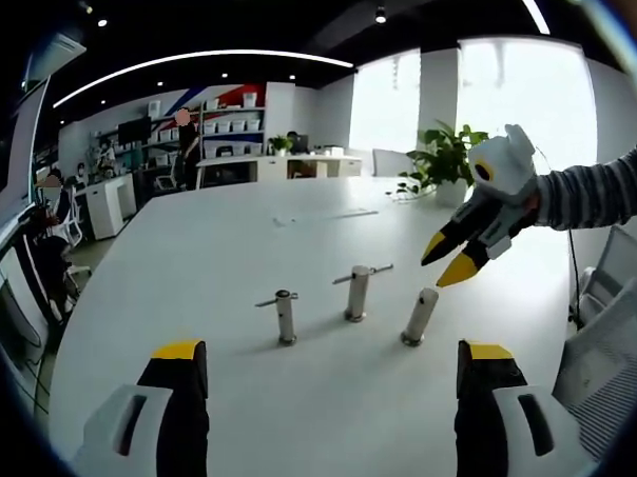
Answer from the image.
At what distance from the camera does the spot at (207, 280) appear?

0.300 m

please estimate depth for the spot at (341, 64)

3.371 m

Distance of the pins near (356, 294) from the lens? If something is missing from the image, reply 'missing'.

0.228 m

